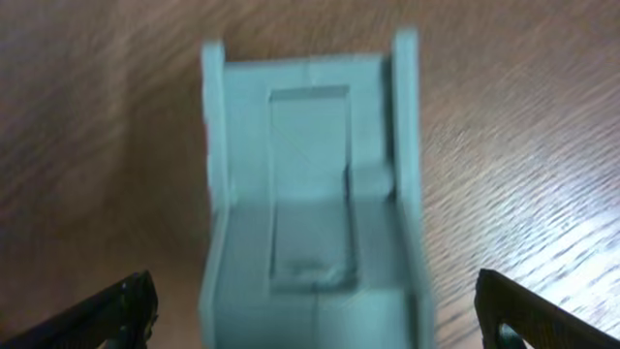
How far off is pixel (451, 198) from whoever took this picture? I need it in mm. No need to be exact.
=> around 133 mm
Checking: how far is pixel (536, 324) from my camera right now? I need it in mm. No need to be exact.
=> around 69 mm
i need the depth for pixel (485, 330)
I need it in mm. No need to be exact.
=> around 89 mm
depth of pixel (511, 66)
I need it in mm. No need to be exact.
=> around 128 mm
What depth would a depth sensor at the camera report for pixel (440, 168)? I need it in mm. No need to be exact.
=> around 132 mm
Pixel (451, 198) and pixel (485, 330): distance? I need it in mm. No need to be exact.
=> around 57 mm
Distance of pixel (212, 41) from the lens? I need it in mm. No need to be exact.
=> around 133 mm
How far into the scene is pixel (182, 283), counting from the camera? I need it in mm. No need to be exact.
=> around 140 mm
